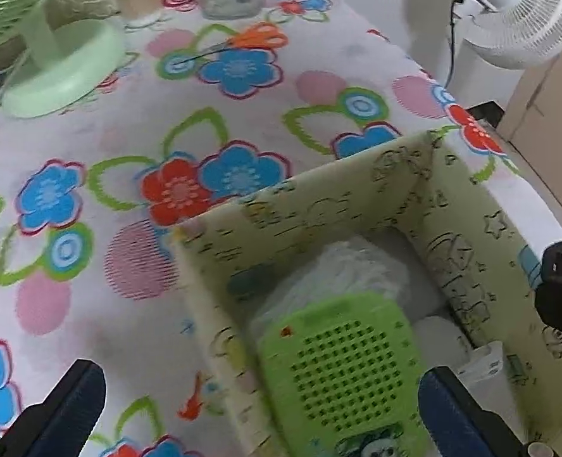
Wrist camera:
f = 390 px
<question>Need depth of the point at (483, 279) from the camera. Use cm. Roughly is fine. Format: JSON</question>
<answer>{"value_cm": 19}</answer>
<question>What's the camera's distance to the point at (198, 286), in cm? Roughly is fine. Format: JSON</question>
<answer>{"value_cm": 16}</answer>
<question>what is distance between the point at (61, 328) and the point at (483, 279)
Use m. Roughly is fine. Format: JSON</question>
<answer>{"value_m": 0.28}</answer>
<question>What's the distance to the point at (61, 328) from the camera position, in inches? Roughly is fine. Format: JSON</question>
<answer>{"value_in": 10}</answer>
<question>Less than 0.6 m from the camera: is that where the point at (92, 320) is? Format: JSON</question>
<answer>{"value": true}</answer>
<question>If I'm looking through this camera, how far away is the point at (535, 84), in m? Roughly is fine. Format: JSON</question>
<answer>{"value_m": 1.03}</answer>
